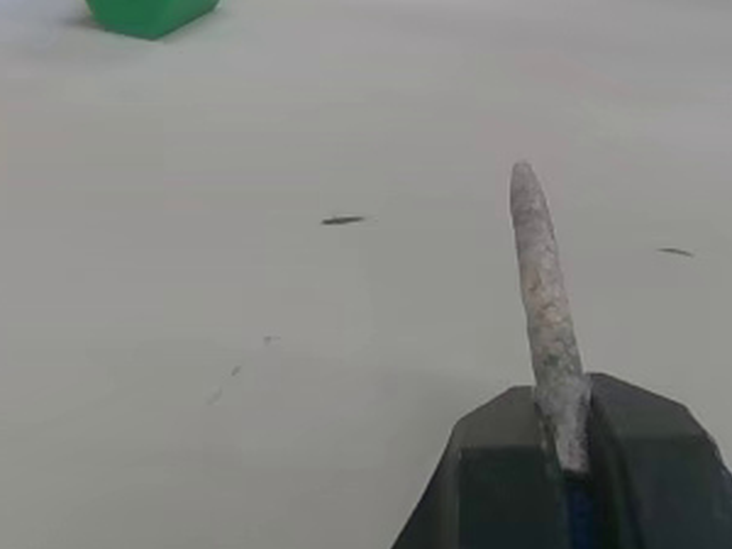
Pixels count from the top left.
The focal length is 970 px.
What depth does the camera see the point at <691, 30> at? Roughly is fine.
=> 273 millimeters
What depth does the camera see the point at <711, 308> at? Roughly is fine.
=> 162 millimeters
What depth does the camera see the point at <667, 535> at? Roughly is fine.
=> 66 millimeters
